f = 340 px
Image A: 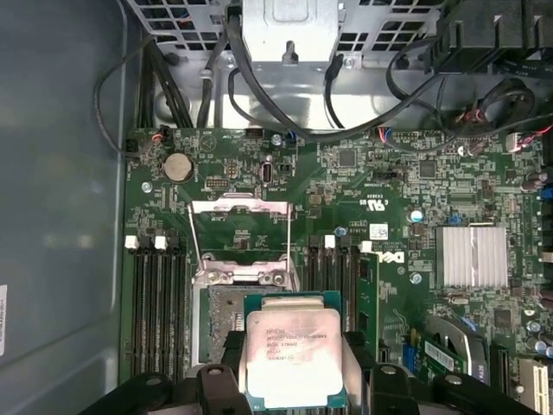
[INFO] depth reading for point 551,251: 9 inches.
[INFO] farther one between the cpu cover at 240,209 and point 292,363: The cpu cover at 240,209.
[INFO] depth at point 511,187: 10 inches.
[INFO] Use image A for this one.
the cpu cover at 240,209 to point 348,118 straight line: 4 inches.
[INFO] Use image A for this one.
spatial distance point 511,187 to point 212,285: 9 inches.
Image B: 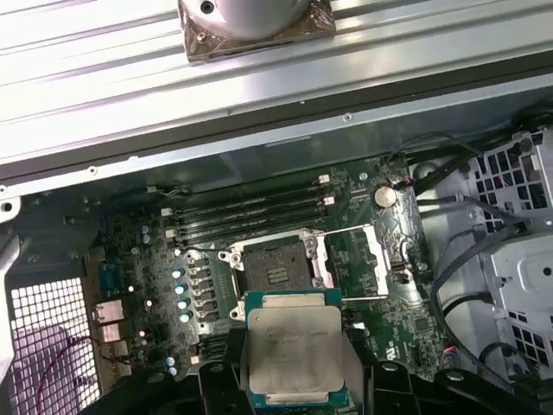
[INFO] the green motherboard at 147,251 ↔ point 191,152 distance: 7 inches.
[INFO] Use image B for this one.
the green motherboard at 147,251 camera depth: 13 inches.
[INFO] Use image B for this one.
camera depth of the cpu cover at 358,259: 13 inches.
